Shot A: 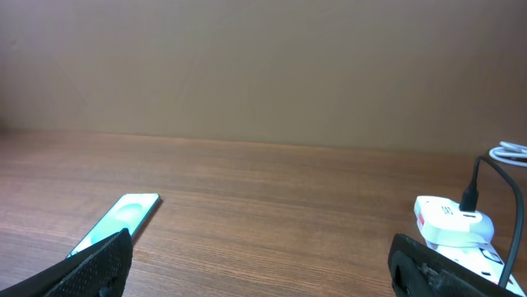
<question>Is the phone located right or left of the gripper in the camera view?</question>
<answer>left</answer>
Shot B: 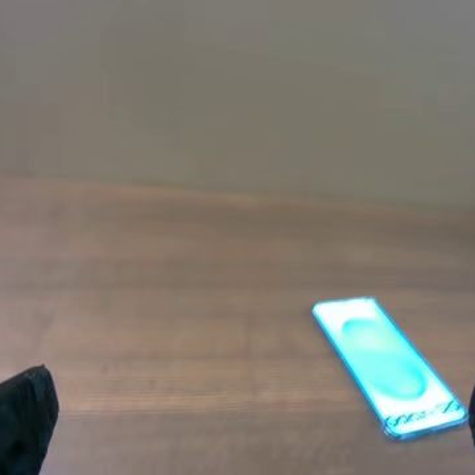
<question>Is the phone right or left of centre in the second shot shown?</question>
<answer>right</answer>
